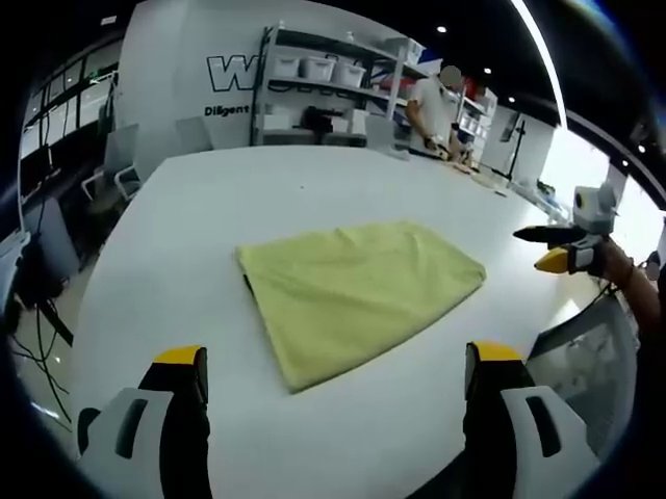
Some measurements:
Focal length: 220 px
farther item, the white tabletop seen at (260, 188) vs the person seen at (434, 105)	The person
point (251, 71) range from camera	68.2 inches
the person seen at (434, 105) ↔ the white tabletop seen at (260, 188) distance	59.4 inches
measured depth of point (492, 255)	17.0 inches
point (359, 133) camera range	91.5 inches
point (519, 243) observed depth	20.8 inches
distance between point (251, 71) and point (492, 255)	108.2 inches
